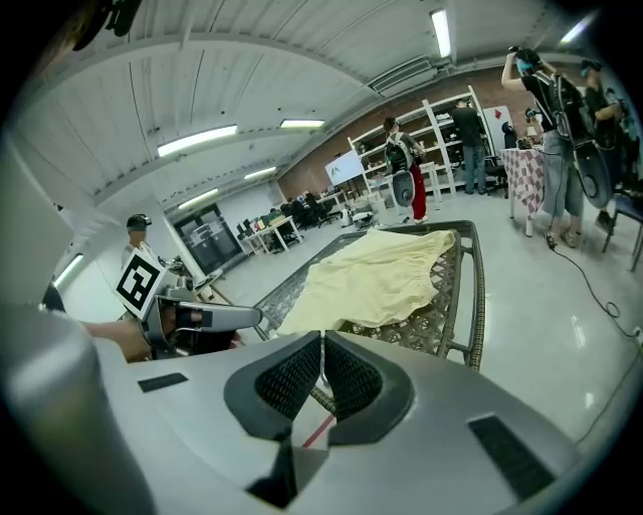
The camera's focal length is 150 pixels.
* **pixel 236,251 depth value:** 17.9 feet.
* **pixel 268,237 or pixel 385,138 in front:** Pixel 385,138.
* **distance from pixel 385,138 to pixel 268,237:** 13.8 feet.
